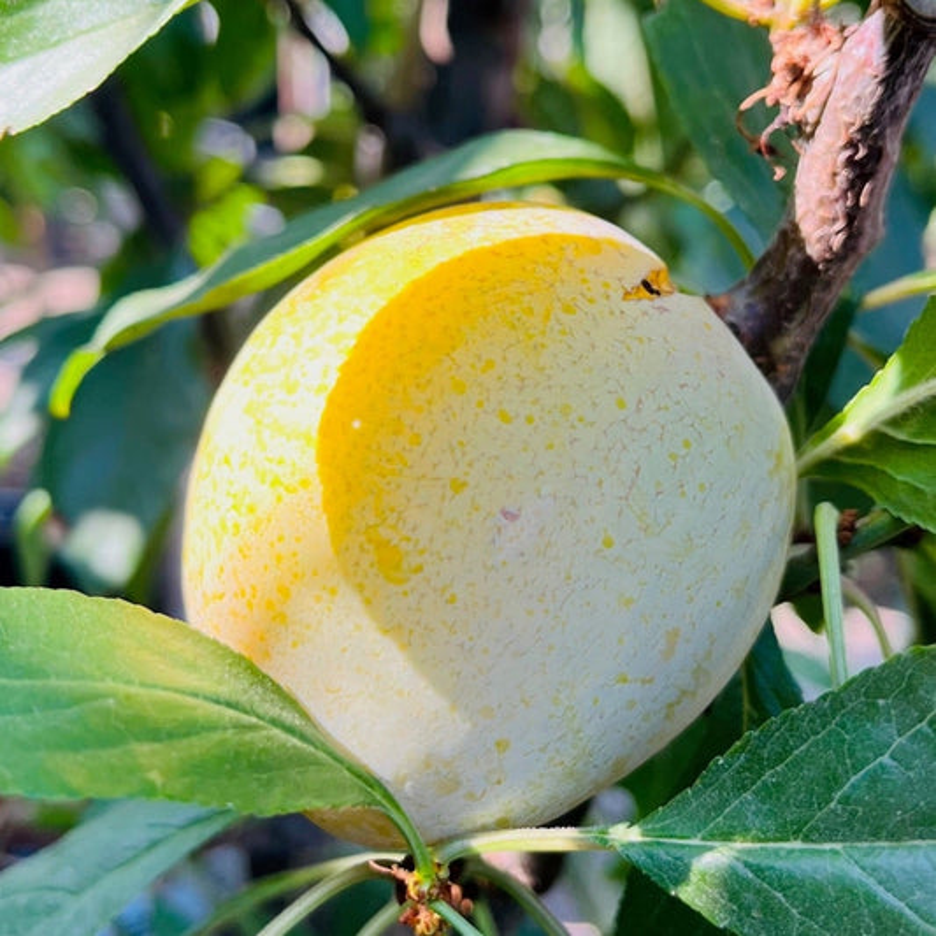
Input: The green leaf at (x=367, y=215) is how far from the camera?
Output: 15.0 cm
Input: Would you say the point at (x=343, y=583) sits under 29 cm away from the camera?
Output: yes
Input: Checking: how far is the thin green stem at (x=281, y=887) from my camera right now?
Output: 15.2 cm
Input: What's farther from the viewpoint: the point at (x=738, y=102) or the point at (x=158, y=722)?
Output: the point at (x=738, y=102)
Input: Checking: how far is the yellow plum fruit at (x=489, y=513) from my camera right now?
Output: 12.6 cm
